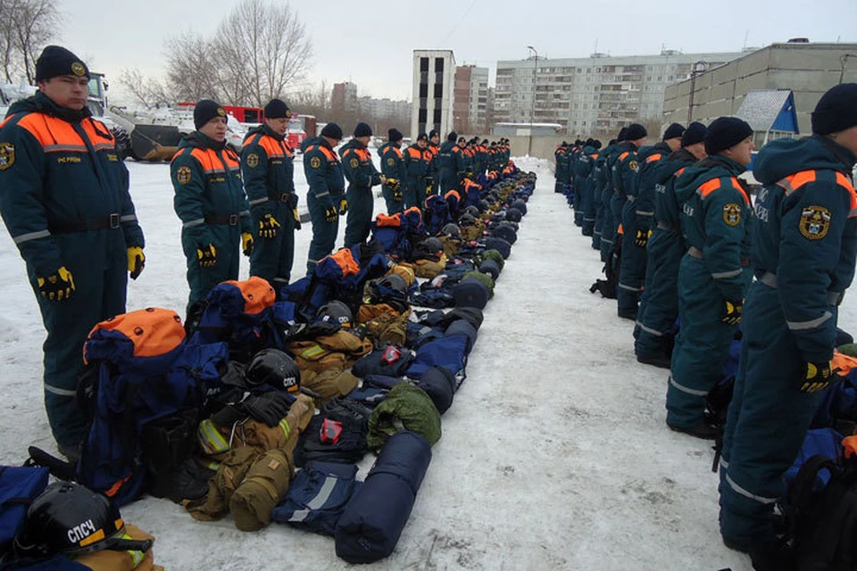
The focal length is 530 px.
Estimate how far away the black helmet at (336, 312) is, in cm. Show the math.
Edge pixels: (317, 311), (352, 322)
Physical size ≈ 31.9 cm
Size in pixels = √((352 − 317)² + (322 − 311)²) = 37 px
Depth = focal length × physical size ÷ size in pixels = 530 × 31.9 ÷ 37 = 456.9 cm
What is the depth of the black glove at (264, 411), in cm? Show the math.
Edge pixels: (240, 404), (293, 404)
Physical size ≈ 30.4 cm
Size in pixels = 293 − 240 = 53 px
Depth = focal length × physical size ÷ size in pixels = 530 × 30.4 ÷ 53 = 304.0 cm
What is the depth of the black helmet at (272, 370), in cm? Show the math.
Edge pixels: (244, 371), (299, 371)
Physical size ≈ 35.0 cm
Size in pixels = 299 − 244 = 55 px
Depth = focal length × physical size ÷ size in pixels = 530 × 35.0 ÷ 55 = 337.3 cm
